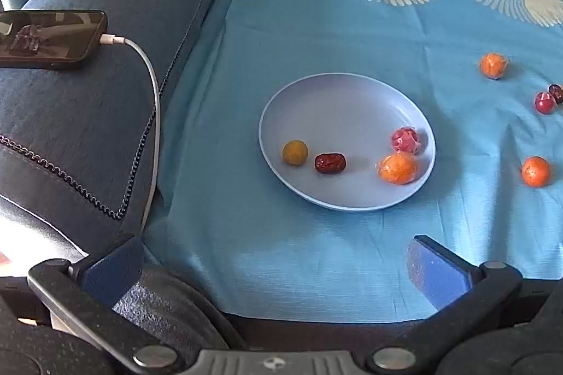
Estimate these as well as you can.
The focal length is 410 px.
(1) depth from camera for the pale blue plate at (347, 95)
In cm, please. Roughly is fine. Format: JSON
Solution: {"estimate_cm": 49}
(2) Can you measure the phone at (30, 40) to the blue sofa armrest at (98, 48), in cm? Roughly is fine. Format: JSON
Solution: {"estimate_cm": 7}
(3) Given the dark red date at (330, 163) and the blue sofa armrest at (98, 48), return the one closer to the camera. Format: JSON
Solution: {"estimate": "blue sofa armrest"}
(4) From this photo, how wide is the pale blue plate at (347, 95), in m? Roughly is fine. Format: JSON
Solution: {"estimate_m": 0.19}
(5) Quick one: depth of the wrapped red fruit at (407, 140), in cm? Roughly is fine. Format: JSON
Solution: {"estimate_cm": 43}
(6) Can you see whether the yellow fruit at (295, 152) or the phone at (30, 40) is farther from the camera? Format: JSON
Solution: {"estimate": "yellow fruit"}
